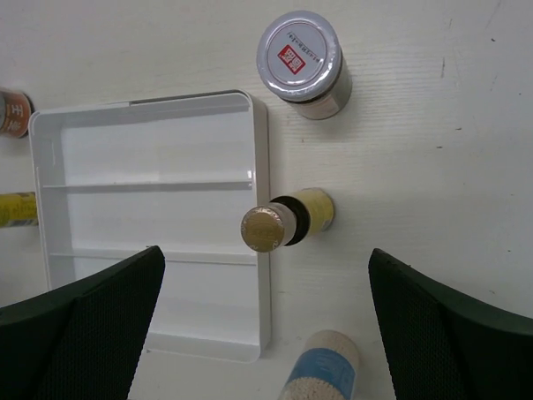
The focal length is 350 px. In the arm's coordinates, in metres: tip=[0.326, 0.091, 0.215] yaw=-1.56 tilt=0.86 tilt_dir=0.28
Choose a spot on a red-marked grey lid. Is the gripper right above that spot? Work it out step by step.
Red-marked grey lid: pixel (298, 55)
Where the gripper would land: (324, 225)
Offset right in the image: about -0.014 m
Offset up in the image: about 0.125 m
Image right, in the arm's axes = (cos(yaw), sin(yaw)) = (cos(-1.56), sin(-1.56)) = (0.011, -1.000)
Image up, in the arm's axes = (-sin(yaw), cos(yaw)) = (1.000, 0.011)
Move = offset right * image right + offset up * image up = -0.014 * (0.011, -1.000) + 0.125 * (1.000, 0.011) = (0.125, 0.015) m
New position = tip + move = (0.326, 0.091) + (0.125, 0.015) = (0.451, 0.106) m
Length of the move = sqrt(0.125^2 + 0.015^2) = 0.126 m
Lined up (within 0.02 m)? 0.126 >= 0.02, so no
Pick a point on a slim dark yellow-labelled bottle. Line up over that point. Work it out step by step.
Slim dark yellow-labelled bottle: pixel (302, 214)
Where the gripper would land: (324, 225)
Offset right in the image: about -0.007 m
Offset up in the image: about 0.012 m
Image right, in the arm's axes = (cos(yaw), sin(yaw)) = (cos(-1.56), sin(-1.56)) = (0.011, -1.000)
Image up, in the arm's axes = (-sin(yaw), cos(yaw)) = (1.000, 0.011)
Move = offset right * image right + offset up * image up = -0.007 * (0.011, -1.000) + 0.012 * (1.000, 0.011) = (0.012, 0.007) m
New position = tip + move = (0.326, 0.091) + (0.012, 0.007) = (0.338, 0.098) m
Length of the move = sqrt(0.012^2 + 0.007^2) = 0.014 m
Lined up to begin with (within 0.02 m)? 0.014 < 0.02, so yes
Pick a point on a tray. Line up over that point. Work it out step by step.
Tray: pixel (133, 176)
Where the gripper would land: (324, 225)
Offset right in the image: about -0.233 m
Offset up in the image: about 0.046 m
Image right, in the arm's axes = (cos(yaw), sin(yaw)) = (cos(-1.56), sin(-1.56)) = (0.011, -1.000)
Image up, in the arm's axes = (-sin(yaw), cos(yaw)) = (1.000, 0.011)
Move = offset right * image right + offset up * image up = -0.233 * (0.011, -1.000) + 0.046 * (1.000, 0.011) = (0.043, 0.234) m
New position = tip + move = (0.326, 0.091) + (0.043, 0.234) = (0.369, 0.325) m
Length of the move = sqrt(0.043^2 + 0.234^2) = 0.238 m
Lined up to begin with (within 0.02 m)? 0.238 >= 0.02, so no
